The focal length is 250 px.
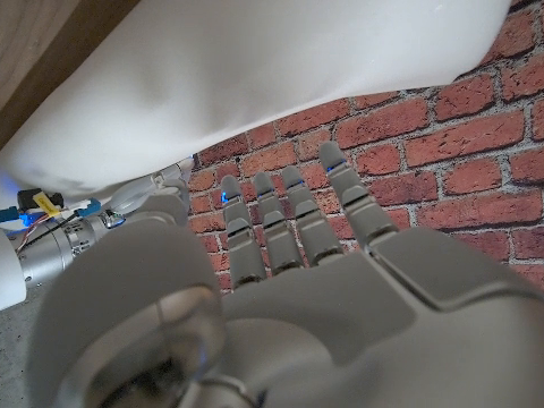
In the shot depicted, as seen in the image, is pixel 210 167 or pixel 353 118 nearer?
pixel 353 118

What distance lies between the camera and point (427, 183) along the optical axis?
556mm

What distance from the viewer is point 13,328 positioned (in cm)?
58.2

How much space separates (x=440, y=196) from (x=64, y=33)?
635 mm

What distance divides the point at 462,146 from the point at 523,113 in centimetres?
8.9

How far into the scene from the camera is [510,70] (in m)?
0.47

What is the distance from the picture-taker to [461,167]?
1.730 ft

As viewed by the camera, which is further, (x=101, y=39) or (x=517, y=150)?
(x=517, y=150)

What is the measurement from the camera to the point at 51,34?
0.18 m

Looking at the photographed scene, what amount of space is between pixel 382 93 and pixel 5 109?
62.7 centimetres

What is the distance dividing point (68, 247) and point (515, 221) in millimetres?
732

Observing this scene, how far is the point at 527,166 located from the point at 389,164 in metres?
0.21

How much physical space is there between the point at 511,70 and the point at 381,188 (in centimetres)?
26.9

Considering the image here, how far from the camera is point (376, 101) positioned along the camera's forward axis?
56.5 centimetres

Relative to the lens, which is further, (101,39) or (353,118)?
(353,118)

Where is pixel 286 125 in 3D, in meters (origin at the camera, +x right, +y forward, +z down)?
(0.034, 0.667, -0.188)

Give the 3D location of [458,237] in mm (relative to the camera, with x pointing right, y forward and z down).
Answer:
(382, 555, 64)

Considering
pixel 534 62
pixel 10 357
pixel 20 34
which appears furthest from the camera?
pixel 10 357

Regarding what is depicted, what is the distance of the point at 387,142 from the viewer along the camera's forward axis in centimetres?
57.5

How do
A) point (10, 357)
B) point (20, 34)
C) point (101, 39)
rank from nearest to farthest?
point (20, 34), point (101, 39), point (10, 357)

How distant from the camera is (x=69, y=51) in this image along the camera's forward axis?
0.21 m

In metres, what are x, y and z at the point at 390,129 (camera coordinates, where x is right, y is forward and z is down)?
(0.250, 0.566, -0.145)

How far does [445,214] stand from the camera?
21.83 inches
